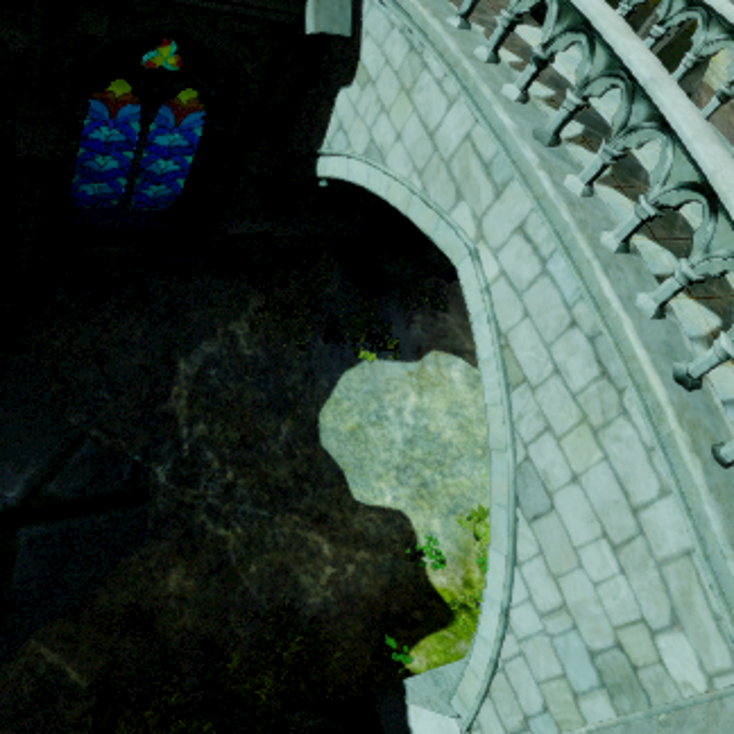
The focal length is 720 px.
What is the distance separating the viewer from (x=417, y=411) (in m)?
13.8

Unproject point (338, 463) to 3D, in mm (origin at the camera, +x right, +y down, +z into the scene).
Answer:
(-515, 1601, 12551)

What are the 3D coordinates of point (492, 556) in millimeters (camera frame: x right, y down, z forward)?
(1319, 1983, 7965)

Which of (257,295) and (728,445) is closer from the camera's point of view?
(728,445)

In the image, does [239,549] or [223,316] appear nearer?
[239,549]

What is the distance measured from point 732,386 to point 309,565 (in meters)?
6.75

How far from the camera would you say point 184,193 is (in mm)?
12024

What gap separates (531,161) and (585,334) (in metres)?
1.70

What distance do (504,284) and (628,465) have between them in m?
2.17

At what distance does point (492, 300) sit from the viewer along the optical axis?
25.0ft

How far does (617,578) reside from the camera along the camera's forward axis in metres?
6.63

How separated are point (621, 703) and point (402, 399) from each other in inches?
301

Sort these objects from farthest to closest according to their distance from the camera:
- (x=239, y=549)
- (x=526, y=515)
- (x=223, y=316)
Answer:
1. (x=223, y=316)
2. (x=239, y=549)
3. (x=526, y=515)

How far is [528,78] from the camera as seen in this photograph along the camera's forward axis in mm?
7208

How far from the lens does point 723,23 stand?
8568 mm

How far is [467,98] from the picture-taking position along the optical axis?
24.7ft

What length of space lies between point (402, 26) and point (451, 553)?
807 cm

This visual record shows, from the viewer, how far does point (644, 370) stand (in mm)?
5985

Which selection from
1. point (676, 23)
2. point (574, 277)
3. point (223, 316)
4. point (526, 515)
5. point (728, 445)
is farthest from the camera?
point (223, 316)

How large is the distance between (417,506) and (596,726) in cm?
630

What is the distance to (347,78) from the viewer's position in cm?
966

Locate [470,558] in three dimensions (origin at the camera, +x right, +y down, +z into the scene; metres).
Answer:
(1.65, 3.08, 12.19)
